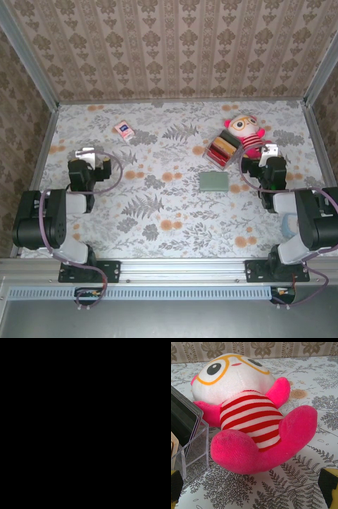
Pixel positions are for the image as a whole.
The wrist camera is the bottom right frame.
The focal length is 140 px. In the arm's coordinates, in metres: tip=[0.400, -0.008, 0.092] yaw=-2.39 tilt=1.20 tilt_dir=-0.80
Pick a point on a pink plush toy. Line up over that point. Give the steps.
Pink plush toy: pixel (252, 419)
Where the gripper would land: (254, 505)
Error right in the image ≈ 0.002 m
Error up in the image ≈ 0.067 m
Image right, in the arm's axes = (cos(yaw), sin(yaw)) = (cos(-2.39), sin(-2.39)) = (-0.731, -0.683)
Image up, in the arm's axes = (-sin(yaw), cos(yaw)) = (0.683, -0.731)
Move = error right * image right + error up * image up = 0.002 * (-0.731, -0.683) + 0.067 * (0.683, -0.731) = (0.044, -0.050) m
Target = tip + move = (0.400, -0.008) + (0.044, -0.050) = (0.444, -0.058) m
Length of the move = sqrt(0.044^2 + (-0.050)^2) = 0.067 m
Lined up before the move (within 0.02 m)? 0.067 >= 0.02, so no
